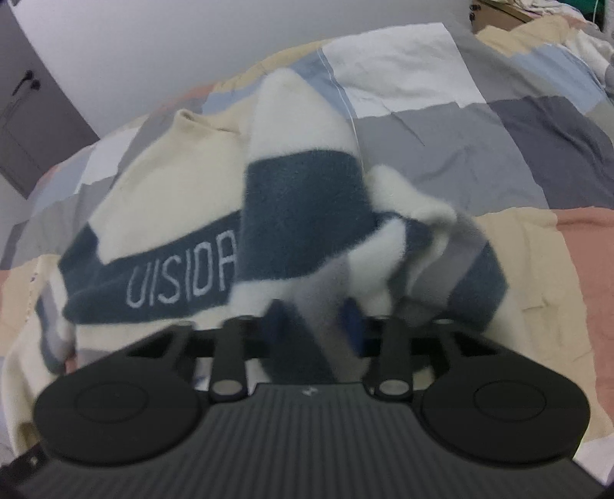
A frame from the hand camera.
Operator: So how far away from us is the surface at 528,73 in this picture? Give it in centimeters.
Robot: 23.9 cm
Operator: So how far away from us is the surface at 178,337 in this picture? Give it in centimeters.
Robot: 7.4 cm
Operator: So how far away from us is the surface at 387,187 in this picture? Give it in centimeters.
Robot: 16.9 cm
Operator: So how far away from us is the surface at 514,136 in this picture? Give it in centimeters.
Robot: 24.0 cm
